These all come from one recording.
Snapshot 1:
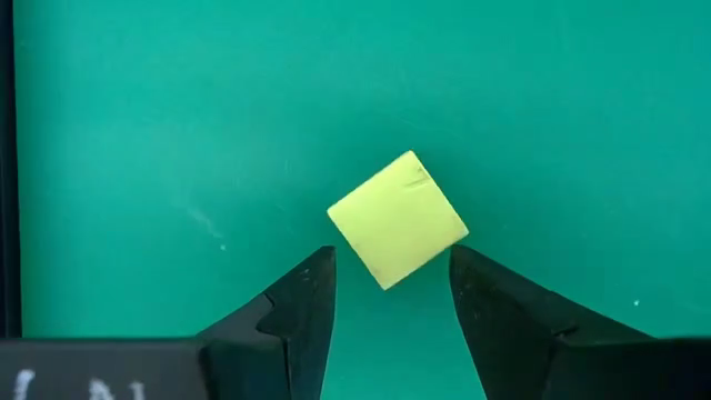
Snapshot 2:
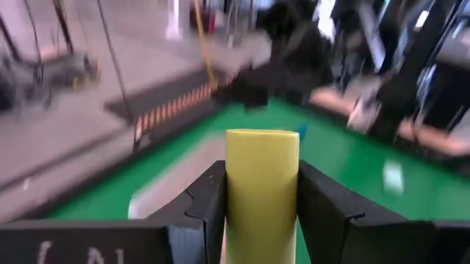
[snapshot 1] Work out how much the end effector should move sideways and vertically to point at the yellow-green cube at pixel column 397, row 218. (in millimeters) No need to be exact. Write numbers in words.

one millimetre right, then fourteen millimetres up

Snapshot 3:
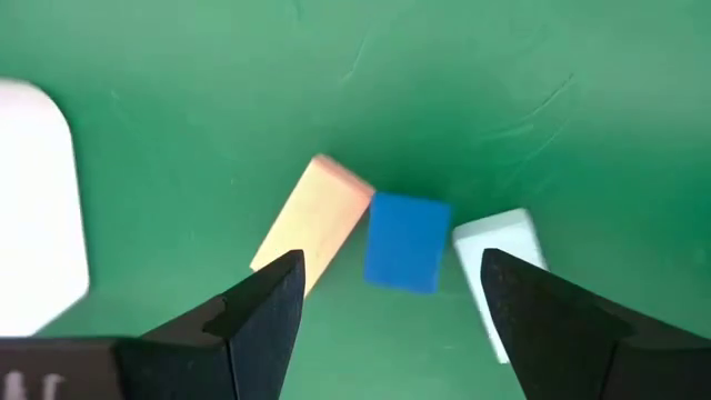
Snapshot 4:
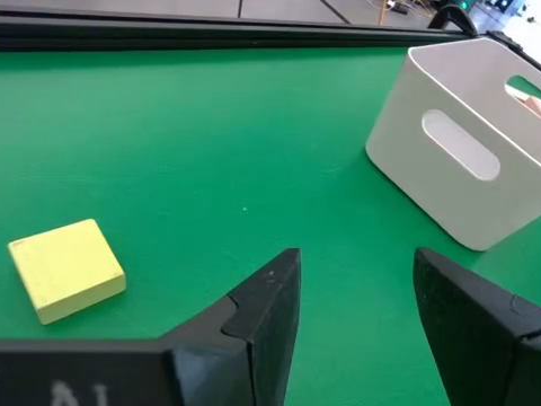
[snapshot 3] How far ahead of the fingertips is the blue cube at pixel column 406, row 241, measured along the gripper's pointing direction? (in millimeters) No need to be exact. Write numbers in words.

twenty-eight millimetres

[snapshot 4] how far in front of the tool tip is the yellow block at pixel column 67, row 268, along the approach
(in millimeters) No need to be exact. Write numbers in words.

twenty-four millimetres

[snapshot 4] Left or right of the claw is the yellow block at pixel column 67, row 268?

left

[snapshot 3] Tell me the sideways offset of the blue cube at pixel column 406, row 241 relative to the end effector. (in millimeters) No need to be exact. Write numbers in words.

eight millimetres right

